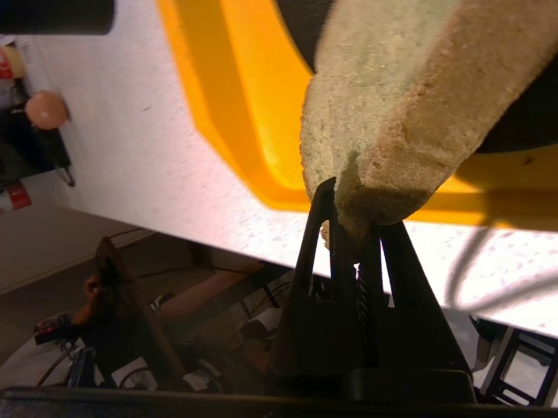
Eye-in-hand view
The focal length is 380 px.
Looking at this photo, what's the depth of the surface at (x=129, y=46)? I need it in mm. 363 millimetres
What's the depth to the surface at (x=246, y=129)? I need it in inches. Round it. 10 inches
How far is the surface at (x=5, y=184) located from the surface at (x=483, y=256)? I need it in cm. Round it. 90 centimetres
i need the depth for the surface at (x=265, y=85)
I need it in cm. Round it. 24 centimetres
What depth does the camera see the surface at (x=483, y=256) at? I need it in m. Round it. 0.16 metres
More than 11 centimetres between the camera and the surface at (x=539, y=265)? yes
